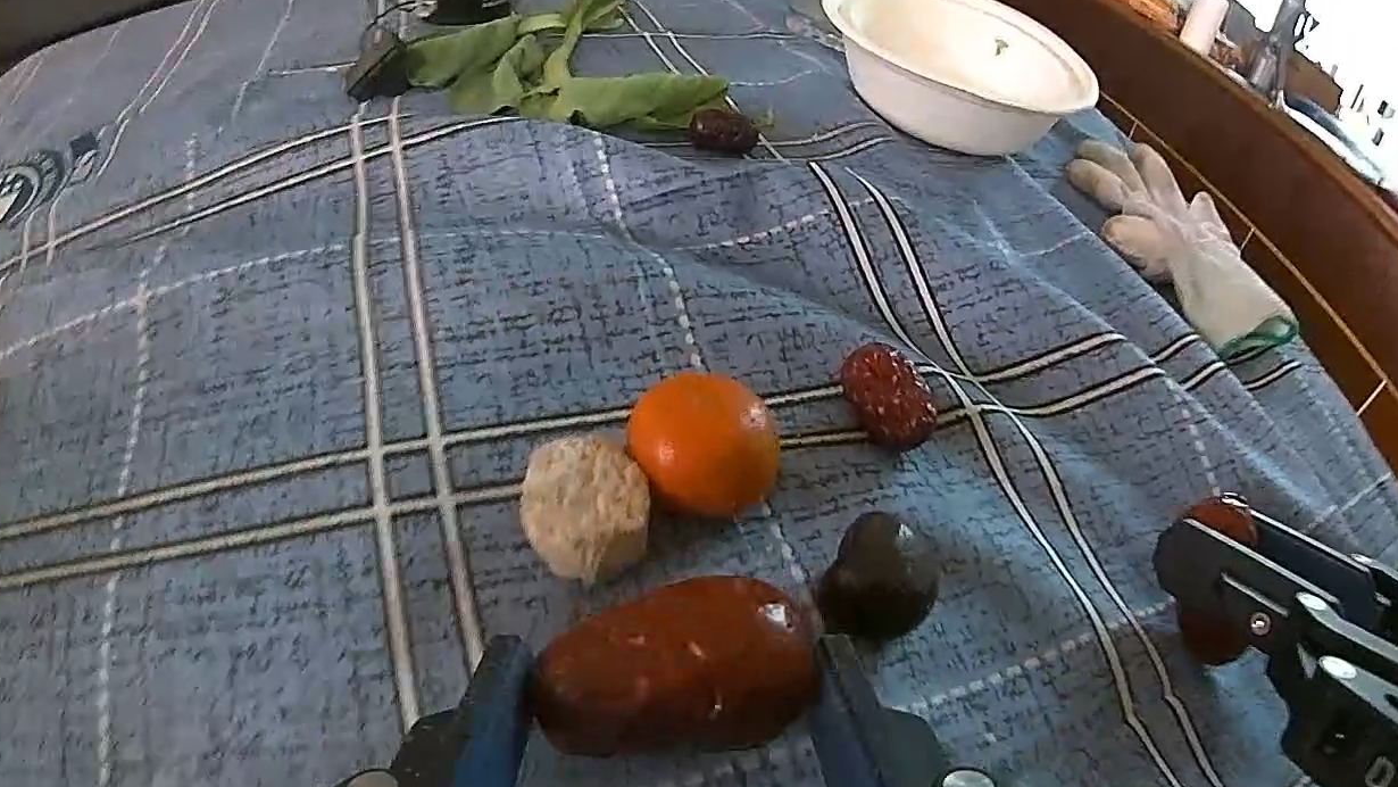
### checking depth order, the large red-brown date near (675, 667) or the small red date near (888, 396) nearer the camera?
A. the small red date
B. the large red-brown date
B

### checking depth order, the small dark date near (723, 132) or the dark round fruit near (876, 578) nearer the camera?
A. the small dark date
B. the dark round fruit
B

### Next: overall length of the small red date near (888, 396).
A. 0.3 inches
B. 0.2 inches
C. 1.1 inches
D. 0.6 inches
C

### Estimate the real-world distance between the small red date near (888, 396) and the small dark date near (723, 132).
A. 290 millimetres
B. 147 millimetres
B

